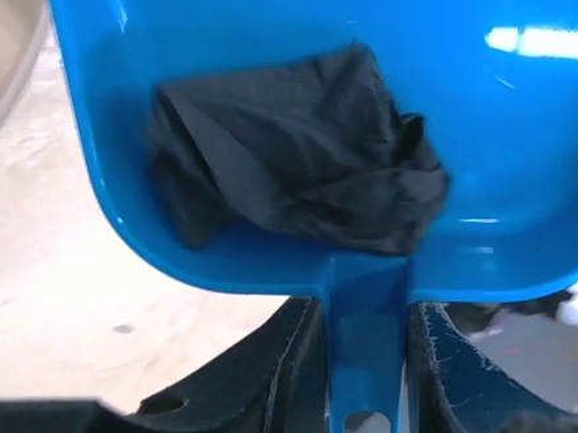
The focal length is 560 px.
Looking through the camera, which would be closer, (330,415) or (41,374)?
(330,415)

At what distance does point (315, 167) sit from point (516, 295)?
5.3 centimetres

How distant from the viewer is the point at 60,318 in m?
0.450

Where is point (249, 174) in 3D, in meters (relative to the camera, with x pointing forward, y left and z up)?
(0.130, 0.008, 0.010)

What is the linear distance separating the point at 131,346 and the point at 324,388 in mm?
379

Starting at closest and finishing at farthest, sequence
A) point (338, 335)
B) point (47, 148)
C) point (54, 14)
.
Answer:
point (54, 14), point (338, 335), point (47, 148)

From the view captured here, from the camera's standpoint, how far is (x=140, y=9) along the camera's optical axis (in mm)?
127

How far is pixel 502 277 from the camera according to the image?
0.400 feet

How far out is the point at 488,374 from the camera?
0.079 m

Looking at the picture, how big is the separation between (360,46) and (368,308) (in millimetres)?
60

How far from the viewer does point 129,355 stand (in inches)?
19.05

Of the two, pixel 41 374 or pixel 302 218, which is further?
pixel 41 374

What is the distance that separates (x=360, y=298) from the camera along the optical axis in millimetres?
131

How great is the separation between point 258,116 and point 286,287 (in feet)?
0.125

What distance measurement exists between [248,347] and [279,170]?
0.152 feet

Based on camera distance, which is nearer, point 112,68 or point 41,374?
point 112,68

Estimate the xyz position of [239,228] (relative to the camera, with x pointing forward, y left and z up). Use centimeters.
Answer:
(14.5, 1.1, -0.3)

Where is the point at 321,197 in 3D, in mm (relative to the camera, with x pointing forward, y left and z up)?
(126, -8, 4)

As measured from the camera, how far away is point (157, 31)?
0.129 m

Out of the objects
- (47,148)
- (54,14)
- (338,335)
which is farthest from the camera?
(47,148)

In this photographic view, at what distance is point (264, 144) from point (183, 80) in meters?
0.023

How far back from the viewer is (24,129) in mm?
415

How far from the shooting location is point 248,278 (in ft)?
0.431
